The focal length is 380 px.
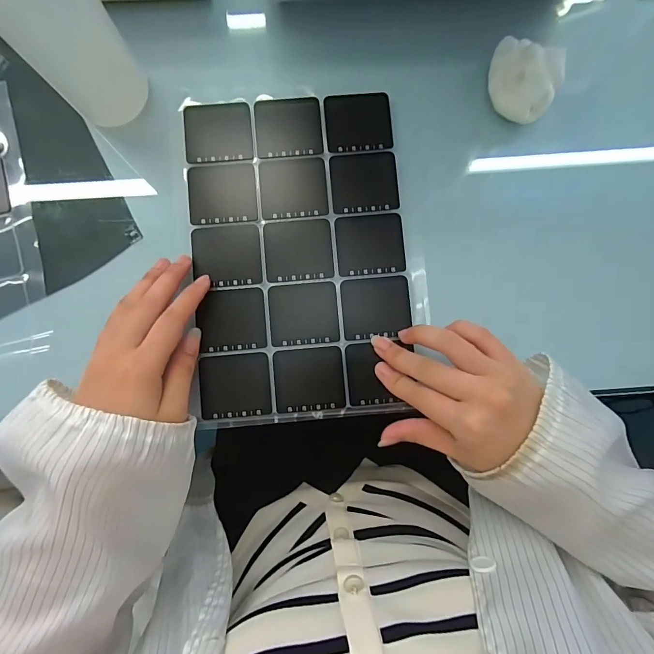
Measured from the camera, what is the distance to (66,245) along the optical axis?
310 mm

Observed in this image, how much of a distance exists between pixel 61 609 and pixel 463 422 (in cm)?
27.7

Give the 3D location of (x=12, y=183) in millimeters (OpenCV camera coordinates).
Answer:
(-259, -118, 311)

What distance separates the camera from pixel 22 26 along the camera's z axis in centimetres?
22.8

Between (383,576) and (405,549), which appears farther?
(405,549)

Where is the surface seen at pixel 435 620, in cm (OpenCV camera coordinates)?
(6.7, 18.0, 23.1)

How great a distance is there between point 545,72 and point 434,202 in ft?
0.936

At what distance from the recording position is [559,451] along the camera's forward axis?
22.7 cm

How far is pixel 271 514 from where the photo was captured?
0.422 metres

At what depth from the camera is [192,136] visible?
1.041 feet

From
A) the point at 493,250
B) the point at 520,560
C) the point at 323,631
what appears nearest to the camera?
the point at 323,631

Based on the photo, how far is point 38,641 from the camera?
0.229 metres

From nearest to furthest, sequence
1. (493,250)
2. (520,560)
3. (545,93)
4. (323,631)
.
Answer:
(323,631) < (520,560) < (545,93) < (493,250)

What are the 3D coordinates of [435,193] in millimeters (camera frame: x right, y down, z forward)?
(163, -200, 564)

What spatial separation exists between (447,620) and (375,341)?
185 millimetres

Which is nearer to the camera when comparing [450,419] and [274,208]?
[450,419]

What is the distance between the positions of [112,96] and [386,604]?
1.376 feet

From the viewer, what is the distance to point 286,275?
308mm

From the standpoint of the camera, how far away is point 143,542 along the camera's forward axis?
0.267 meters

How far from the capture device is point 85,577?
239 mm

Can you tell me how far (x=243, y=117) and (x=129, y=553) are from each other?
0.343 meters

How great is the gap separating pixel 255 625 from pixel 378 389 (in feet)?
0.593

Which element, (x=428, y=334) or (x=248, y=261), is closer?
(x=428, y=334)
